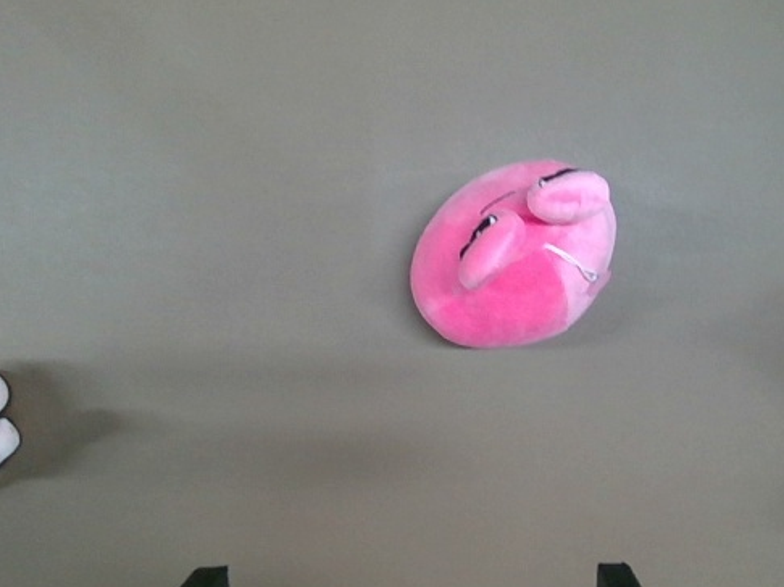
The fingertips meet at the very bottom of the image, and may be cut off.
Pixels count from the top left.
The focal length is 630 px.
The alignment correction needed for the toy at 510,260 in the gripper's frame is 56 mm right and 89 mm up.
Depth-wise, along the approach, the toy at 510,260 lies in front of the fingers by 329 mm.
